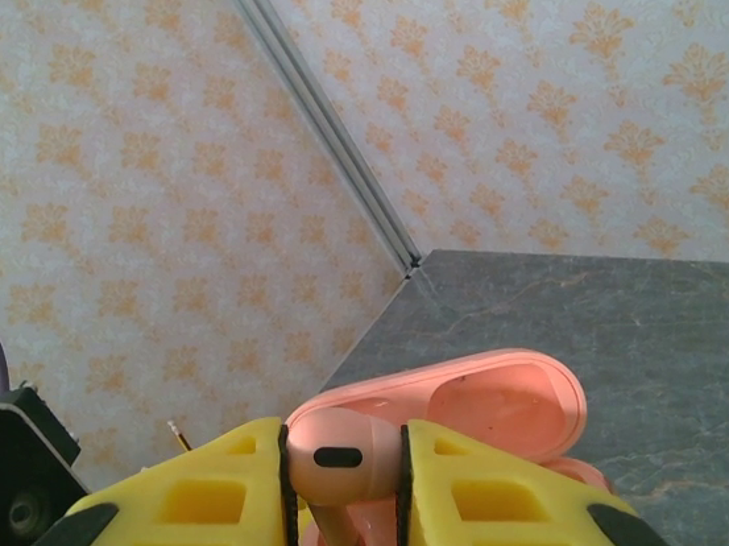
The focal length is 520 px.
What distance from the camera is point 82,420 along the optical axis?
0.625 m

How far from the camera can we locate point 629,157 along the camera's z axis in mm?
552

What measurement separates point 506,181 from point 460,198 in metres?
0.093

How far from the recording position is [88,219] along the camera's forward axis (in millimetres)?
613

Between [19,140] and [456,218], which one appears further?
[456,218]

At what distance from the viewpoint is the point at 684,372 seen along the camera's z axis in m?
0.497

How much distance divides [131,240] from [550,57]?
0.536 meters

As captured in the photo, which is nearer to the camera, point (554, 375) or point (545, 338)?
point (554, 375)

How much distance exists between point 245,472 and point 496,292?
2.249 ft

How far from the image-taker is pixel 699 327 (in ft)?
1.722

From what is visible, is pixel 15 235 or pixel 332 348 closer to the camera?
pixel 15 235

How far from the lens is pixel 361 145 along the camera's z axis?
82.2 centimetres

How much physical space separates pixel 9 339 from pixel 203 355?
235mm

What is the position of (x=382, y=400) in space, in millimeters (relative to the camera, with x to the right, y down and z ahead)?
(4, 25, 103)

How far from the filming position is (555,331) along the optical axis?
617 millimetres

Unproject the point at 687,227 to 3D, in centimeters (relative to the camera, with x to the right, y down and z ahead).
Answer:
(35.4, -5.0, 56.9)

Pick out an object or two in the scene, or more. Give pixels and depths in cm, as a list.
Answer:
- coral-pink earbud (343, 456): 8.0 cm

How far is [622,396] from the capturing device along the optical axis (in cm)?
51.1
